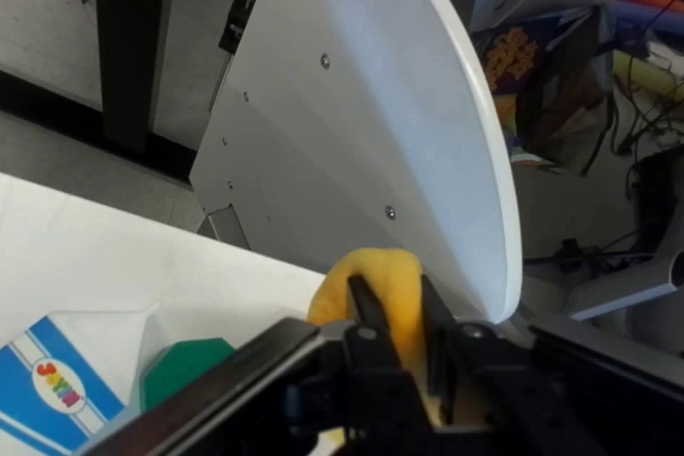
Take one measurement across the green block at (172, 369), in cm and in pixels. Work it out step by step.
Real size ≈ 3.2 cm
Opposite edges: (140, 392), (217, 338)
Size in pixels = sqrt((217 - 140)^2 + (392 - 338)^2) = 94 px
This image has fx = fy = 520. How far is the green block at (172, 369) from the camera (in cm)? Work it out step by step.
Depth = focal length * real size / size in pixels = 520 * 3.2 / 94 = 17.7 cm
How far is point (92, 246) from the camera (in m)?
0.220
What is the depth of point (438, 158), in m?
0.267
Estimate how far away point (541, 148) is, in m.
1.122
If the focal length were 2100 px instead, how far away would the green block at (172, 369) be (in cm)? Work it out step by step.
Depth = focal length * real size / size in pixels = 2100 * 3.2 / 94 = 71.5 cm
